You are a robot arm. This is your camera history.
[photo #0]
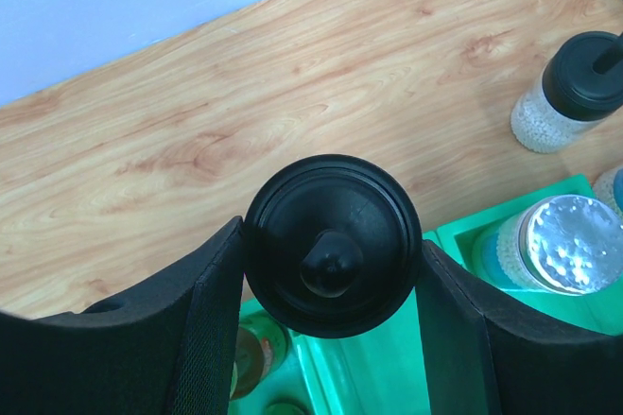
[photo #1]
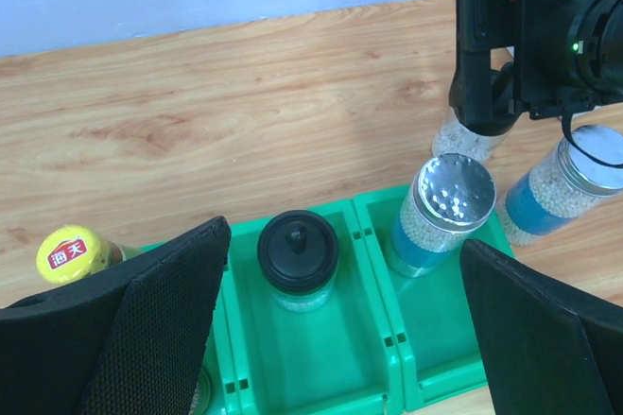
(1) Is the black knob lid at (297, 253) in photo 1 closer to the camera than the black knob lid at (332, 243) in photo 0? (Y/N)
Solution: N.
